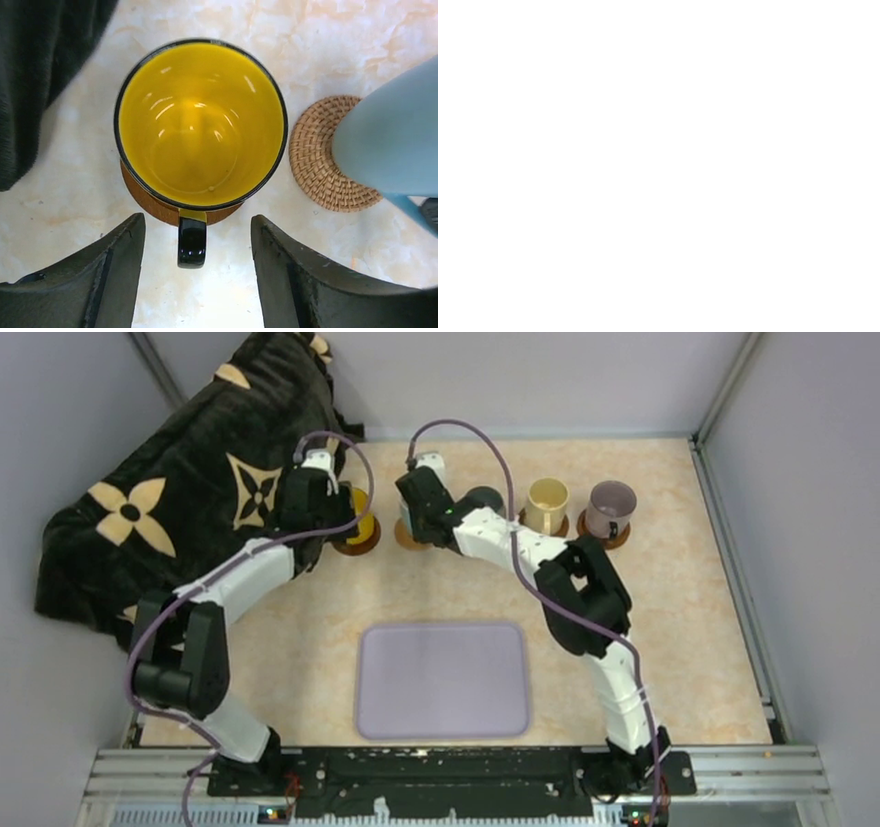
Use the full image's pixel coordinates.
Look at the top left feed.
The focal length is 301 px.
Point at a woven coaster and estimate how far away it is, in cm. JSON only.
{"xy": [319, 164], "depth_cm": 24.8}
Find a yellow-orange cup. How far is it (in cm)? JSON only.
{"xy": [200, 123], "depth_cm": 23.0}
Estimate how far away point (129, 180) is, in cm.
22.9
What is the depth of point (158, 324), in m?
0.236
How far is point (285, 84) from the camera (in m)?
0.254
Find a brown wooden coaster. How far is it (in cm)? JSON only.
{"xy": [145, 201], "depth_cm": 23.0}
